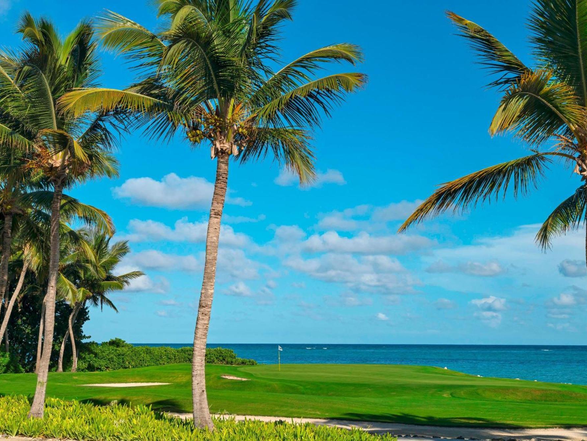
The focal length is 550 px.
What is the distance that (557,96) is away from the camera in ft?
34.3

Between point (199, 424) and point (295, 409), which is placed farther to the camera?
point (295, 409)

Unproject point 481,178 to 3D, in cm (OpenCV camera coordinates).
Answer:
(401, -90, 1173)

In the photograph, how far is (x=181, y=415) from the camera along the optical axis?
1600cm

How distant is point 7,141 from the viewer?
1521 cm

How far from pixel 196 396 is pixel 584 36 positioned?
10.1 m

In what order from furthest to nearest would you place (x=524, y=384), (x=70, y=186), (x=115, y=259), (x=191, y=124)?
(x=115, y=259), (x=524, y=384), (x=70, y=186), (x=191, y=124)

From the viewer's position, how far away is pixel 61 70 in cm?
1465

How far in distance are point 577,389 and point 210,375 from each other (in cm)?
1941

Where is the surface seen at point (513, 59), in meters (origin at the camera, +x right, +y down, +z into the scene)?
(4.65, -3.40, 11.62)

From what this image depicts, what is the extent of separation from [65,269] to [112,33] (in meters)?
29.5

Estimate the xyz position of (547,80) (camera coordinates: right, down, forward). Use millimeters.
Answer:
(4783, -2628, 10350)

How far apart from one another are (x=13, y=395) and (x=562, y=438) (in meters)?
15.0

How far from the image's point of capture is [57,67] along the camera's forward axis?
14.6 metres

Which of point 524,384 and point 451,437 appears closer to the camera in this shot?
point 451,437

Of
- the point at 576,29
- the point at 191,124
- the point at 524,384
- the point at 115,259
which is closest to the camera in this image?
the point at 576,29

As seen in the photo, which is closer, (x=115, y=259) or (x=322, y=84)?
(x=322, y=84)

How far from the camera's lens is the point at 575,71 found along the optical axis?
1063 cm

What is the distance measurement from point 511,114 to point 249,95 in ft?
17.9

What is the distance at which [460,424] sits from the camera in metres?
15.5

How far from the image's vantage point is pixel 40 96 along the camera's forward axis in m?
14.4

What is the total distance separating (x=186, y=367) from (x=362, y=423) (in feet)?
64.1

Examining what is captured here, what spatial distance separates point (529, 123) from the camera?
38.2 feet
